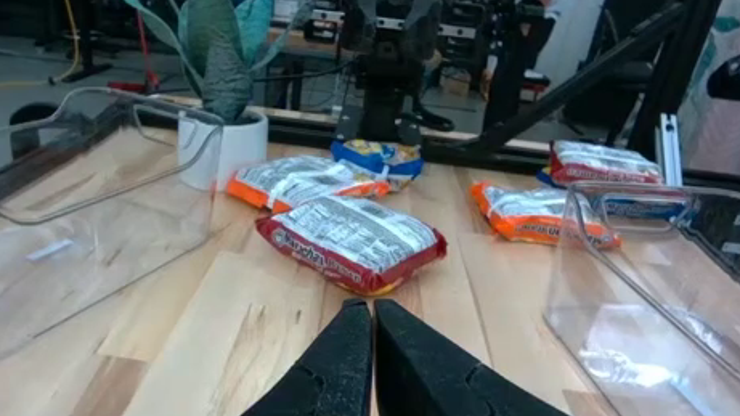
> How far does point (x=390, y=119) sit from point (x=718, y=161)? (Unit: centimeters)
Measured in 3D, the distance from point (x=718, y=161) to point (x=390, y=119) is 291.1cm.
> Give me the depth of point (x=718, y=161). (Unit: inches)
Point (x=718, y=161) sits 116.9in from the camera.
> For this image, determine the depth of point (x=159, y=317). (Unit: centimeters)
The estimated depth of point (x=159, y=317) from the camera is 37.1cm.
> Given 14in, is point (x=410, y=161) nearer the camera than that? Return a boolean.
False
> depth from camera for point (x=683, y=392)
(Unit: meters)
The distance from the camera to point (x=683, y=392) is 0.392m.
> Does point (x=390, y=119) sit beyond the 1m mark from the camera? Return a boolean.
False
